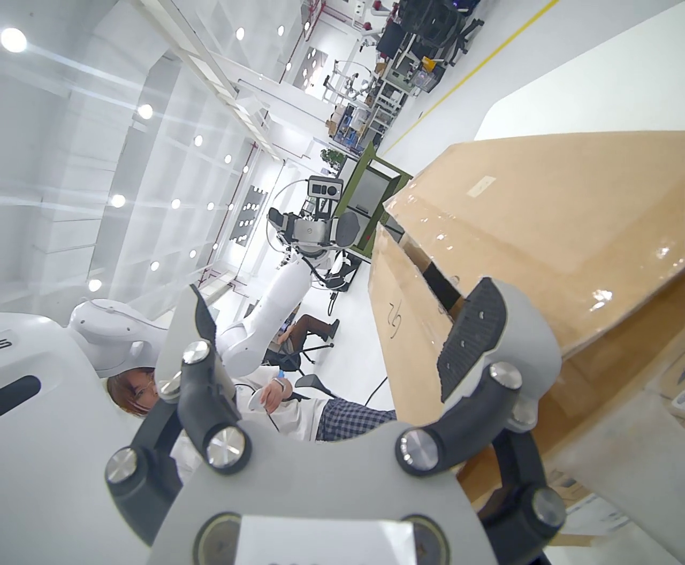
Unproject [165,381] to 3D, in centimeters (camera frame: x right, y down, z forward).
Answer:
(-5.3, 3.4, 7.8)

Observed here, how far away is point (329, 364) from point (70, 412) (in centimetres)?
294.2

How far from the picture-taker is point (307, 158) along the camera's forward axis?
652.9 centimetres

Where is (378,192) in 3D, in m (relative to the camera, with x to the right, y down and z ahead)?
(0.345, -0.619, 1.970)

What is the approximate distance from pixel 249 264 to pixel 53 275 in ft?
11.95

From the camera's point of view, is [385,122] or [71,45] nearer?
[71,45]

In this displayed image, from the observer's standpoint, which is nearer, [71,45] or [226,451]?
[226,451]

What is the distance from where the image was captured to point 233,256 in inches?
265.99

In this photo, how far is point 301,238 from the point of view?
0.45 m

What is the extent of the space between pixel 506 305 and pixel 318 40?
797.6 centimetres

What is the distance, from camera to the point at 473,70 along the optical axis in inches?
101.55

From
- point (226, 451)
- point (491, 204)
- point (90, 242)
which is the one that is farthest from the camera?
point (90, 242)

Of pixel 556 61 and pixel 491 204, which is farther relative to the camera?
pixel 556 61

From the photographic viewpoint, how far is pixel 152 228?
199.62 inches

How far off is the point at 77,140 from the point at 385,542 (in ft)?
17.44

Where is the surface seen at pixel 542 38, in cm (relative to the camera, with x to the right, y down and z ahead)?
(145.0, -160.7, 154.0)

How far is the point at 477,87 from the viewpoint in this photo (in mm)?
2322

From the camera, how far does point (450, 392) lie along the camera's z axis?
0.08m

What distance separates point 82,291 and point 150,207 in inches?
74.12

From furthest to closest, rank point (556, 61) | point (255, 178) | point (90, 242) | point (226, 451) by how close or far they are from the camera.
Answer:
point (255, 178) → point (90, 242) → point (556, 61) → point (226, 451)

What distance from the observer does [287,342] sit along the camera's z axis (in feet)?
9.61

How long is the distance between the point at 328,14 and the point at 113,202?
6174 millimetres

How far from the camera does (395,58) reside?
12.720 ft
